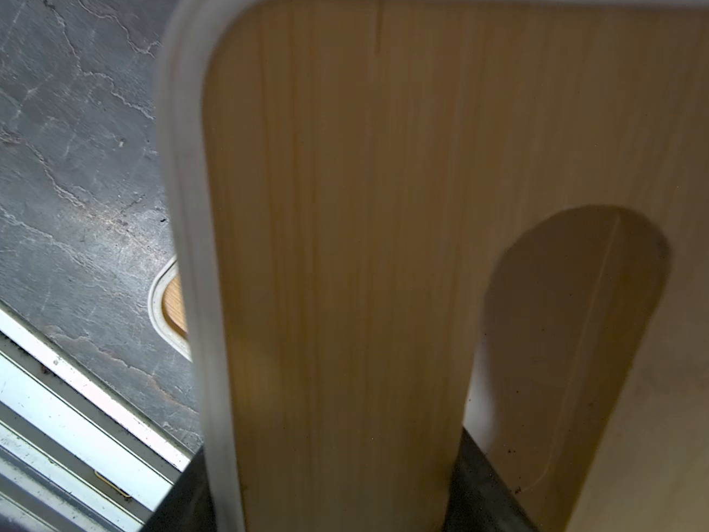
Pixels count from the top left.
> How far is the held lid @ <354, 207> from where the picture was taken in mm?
56 mm, roughly.
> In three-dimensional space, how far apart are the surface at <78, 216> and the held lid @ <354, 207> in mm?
approx 206 mm
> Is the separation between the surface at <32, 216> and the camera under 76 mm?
no
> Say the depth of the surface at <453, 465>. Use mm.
The depth is 80 mm.
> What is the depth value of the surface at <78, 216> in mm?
Close to 193 mm.
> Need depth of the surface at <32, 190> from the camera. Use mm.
Maybe 185 mm.
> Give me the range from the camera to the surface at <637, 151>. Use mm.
Somewhere near 62 mm.
